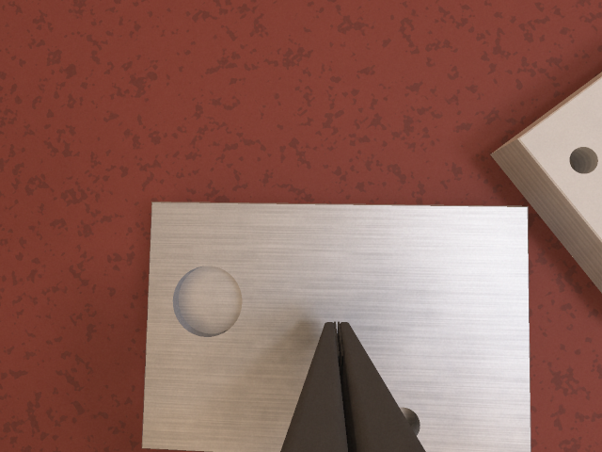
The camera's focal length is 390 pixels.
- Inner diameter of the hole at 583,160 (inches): 0.4 in
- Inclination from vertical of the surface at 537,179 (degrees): 0°
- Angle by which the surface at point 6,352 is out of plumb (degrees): 90°
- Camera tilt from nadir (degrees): 5°
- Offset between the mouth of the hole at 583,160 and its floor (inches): 0.6 in
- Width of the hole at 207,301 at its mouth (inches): 1.1 in
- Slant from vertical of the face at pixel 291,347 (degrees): 90°
